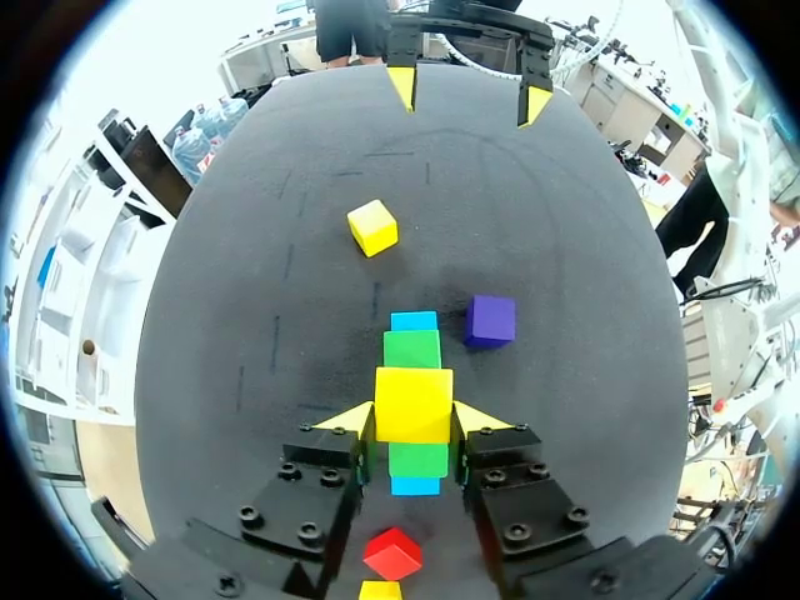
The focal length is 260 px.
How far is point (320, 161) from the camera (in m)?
0.267
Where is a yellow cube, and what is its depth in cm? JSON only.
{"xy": [373, 225], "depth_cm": 19.8}
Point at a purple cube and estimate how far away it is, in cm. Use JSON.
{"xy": [490, 313], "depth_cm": 17.6}
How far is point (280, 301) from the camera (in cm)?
20.8
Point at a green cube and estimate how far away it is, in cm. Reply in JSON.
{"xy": [406, 349], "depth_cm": 13.8}
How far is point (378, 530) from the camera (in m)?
0.147
